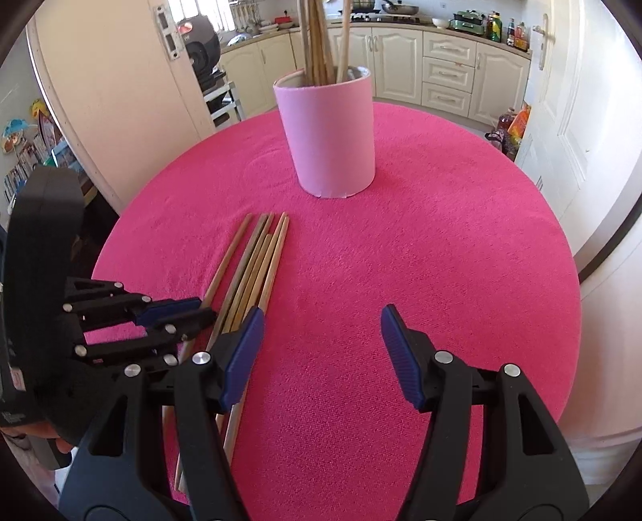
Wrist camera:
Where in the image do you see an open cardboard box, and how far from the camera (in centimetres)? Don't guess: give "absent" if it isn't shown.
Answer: absent
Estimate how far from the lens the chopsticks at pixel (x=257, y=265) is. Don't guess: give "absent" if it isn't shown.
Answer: ~19.7 centimeters
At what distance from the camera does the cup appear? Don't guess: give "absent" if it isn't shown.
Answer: ~18.7 centimeters
